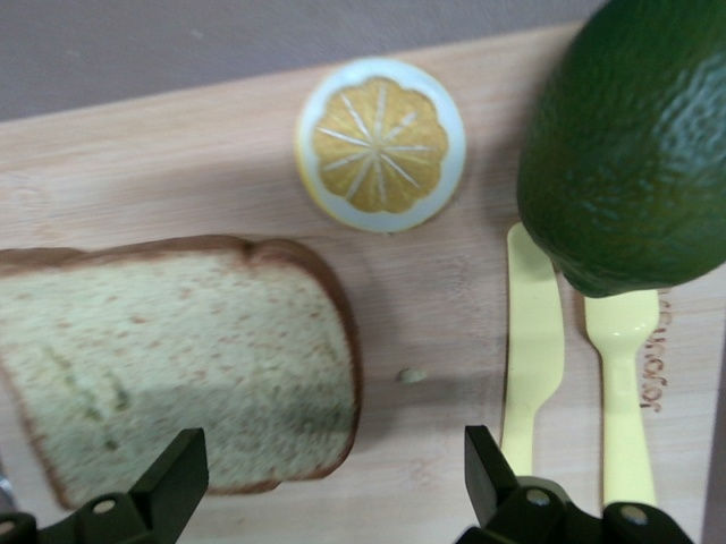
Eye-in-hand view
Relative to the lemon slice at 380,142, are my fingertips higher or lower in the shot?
Lower
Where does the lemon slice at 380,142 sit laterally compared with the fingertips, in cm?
Right 1.6 cm
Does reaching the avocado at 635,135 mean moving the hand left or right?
Right
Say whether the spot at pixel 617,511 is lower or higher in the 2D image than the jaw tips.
Lower
